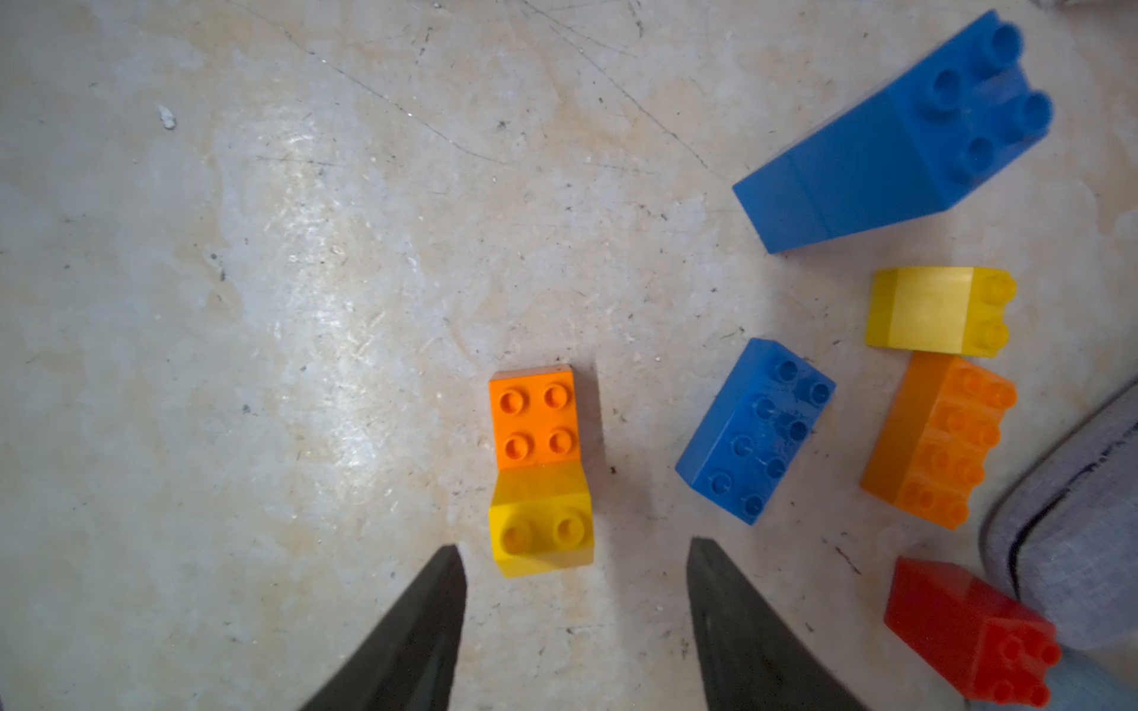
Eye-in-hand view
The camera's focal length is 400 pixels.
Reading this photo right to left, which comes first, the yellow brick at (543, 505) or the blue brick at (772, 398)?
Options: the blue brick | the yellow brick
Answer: the blue brick
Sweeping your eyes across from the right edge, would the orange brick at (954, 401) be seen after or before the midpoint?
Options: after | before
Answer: before
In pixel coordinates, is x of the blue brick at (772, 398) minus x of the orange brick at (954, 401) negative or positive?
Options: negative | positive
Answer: negative
